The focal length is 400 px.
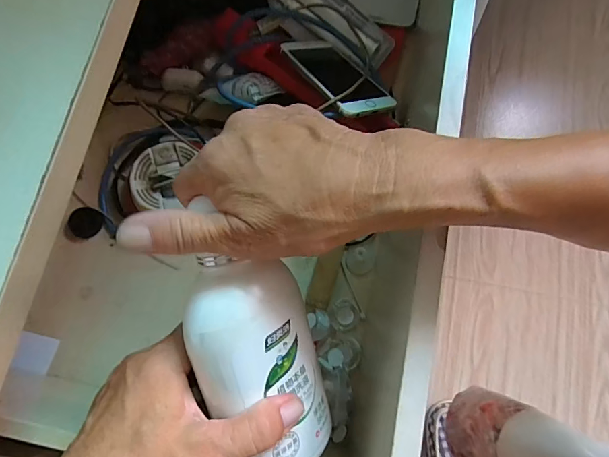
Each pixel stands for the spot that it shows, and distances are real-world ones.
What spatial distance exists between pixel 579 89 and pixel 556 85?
0.119ft

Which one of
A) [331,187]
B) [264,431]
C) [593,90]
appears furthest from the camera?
[593,90]

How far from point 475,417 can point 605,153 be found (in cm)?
20.3

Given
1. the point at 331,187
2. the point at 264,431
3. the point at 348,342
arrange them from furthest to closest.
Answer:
the point at 348,342 → the point at 264,431 → the point at 331,187

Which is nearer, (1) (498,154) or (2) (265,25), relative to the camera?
(1) (498,154)

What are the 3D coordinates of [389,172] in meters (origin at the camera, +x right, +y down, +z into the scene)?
(0.038, -0.025, 0.177)

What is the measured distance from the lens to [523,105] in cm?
60.7

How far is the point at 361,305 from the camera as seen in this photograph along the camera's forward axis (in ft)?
1.331

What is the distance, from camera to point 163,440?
0.194 meters

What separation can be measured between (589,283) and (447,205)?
0.484 metres

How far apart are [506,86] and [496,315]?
1.163 feet

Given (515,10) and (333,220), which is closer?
(333,220)

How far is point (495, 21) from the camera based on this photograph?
65.9 cm

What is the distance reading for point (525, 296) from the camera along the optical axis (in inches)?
20.67

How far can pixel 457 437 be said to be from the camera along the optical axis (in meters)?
0.305

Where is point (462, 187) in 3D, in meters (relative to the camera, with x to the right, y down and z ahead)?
(0.069, -0.018, 0.172)

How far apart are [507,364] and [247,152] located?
0.477 metres

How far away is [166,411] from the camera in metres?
0.202

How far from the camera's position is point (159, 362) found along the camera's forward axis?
0.703 ft

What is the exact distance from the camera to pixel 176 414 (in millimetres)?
204

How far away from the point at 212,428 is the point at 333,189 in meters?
0.137

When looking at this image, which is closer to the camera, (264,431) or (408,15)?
(264,431)

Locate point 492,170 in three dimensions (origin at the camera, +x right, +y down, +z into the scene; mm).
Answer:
(82, -25, 173)
